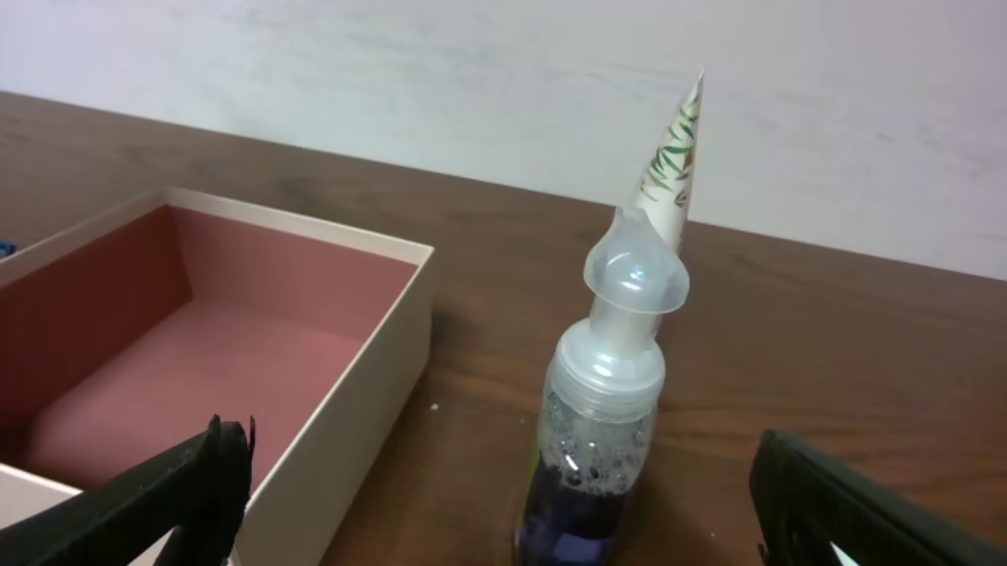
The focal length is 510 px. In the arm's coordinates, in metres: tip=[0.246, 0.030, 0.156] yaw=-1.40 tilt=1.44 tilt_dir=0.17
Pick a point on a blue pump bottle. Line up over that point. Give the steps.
Blue pump bottle: pixel (606, 425)
Spot straight below the gripper: below the image
Gap right in the image ≈ 0.040 m
Gap up in the image ≈ 0.059 m
Image right, in the arm's axes = (cos(yaw), sin(yaw)) = (cos(-1.40), sin(-1.40)) = (0.170, -0.985)
Image up, in the arm's axes = (-sin(yaw), cos(yaw)) = (0.985, 0.170)
Move = gap right * image right + gap up * image up = 0.040 * (0.170, -0.985) + 0.059 * (0.985, 0.170) = (0.065, -0.029) m
Goal = tip + move = (0.246, 0.030) + (0.065, -0.029) = (0.311, 0.001) m
Distance to move = sqrt(0.065^2 + (-0.029)^2) = 0.071 m
Lined up before the move (within 0.02 m)? 0.071 >= 0.02, so no
